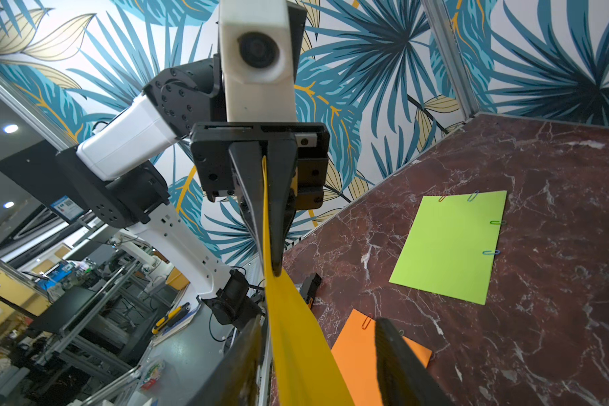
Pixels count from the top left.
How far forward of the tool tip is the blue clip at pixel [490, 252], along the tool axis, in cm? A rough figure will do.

around 22 cm

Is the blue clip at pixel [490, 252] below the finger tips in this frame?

no

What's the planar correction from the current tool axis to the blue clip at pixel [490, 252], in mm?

right: 262 mm, down: 134 mm

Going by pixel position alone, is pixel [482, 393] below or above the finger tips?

below

